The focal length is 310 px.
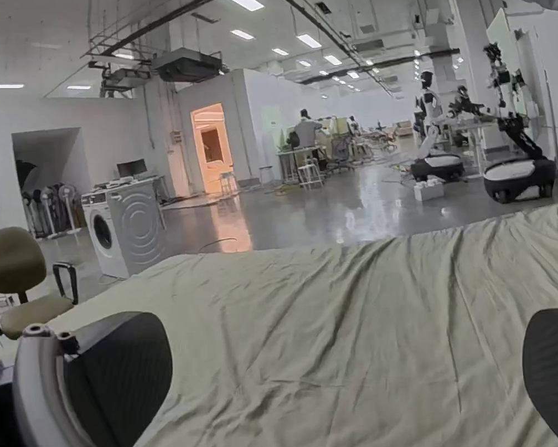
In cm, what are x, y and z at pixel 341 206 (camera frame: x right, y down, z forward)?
(84.3, -22.5, 417.7)

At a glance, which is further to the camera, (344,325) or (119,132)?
(119,132)

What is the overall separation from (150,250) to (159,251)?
10.8cm

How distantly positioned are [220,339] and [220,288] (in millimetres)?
339

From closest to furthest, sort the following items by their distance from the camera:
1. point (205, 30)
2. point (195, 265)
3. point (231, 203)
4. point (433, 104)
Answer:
point (195, 265) < point (433, 104) < point (231, 203) < point (205, 30)

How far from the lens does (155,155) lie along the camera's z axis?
802.5 cm

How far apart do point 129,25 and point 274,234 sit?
7.330 meters

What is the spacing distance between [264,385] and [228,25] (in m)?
8.950

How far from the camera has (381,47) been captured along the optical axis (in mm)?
6778

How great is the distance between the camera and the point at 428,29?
597.5cm

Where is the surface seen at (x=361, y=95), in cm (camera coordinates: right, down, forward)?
(198.6, -313.4, 706.9)

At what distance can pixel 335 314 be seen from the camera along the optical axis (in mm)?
772

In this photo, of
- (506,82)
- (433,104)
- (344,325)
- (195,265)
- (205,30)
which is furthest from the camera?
(205,30)

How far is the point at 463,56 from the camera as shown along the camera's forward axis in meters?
4.727

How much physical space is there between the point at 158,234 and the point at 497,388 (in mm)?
3129

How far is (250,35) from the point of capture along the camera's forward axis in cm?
766.9

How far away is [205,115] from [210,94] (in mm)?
567

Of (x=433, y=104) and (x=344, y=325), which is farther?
(x=433, y=104)

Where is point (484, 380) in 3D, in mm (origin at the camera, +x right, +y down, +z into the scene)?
(323, 286, 418)

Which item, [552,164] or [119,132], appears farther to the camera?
[119,132]

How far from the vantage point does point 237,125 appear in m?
7.572

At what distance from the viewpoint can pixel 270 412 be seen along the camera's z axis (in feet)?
1.679

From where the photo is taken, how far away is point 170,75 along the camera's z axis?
6884mm
